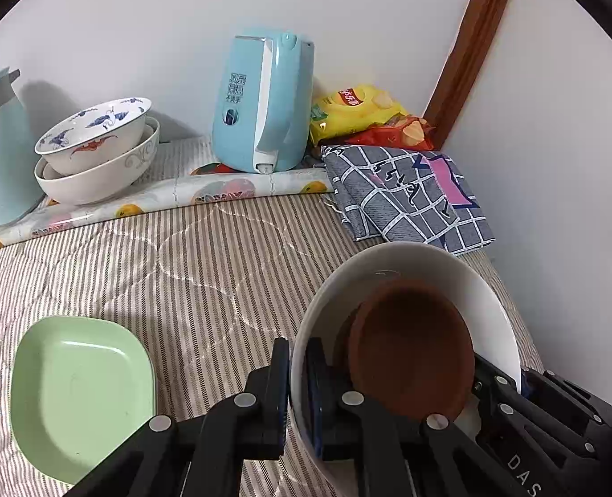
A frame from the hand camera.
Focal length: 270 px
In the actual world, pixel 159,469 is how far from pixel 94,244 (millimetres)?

315 mm

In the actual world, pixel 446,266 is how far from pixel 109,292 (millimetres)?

297 mm

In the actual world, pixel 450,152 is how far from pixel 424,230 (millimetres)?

413 mm

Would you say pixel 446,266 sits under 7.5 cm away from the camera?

no

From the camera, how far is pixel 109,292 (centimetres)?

22.9 cm

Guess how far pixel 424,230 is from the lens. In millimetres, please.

308 mm

